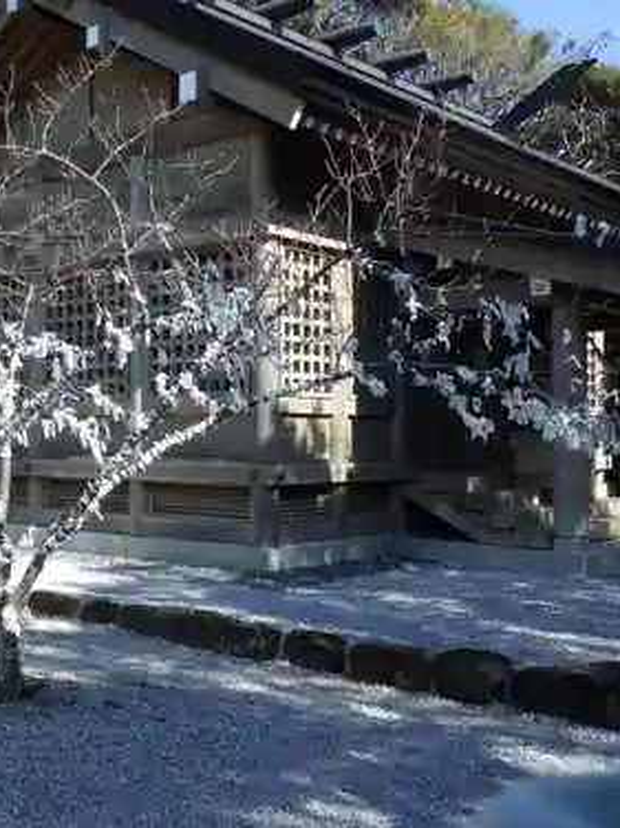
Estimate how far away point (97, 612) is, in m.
7.656
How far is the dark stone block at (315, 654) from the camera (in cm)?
637.1
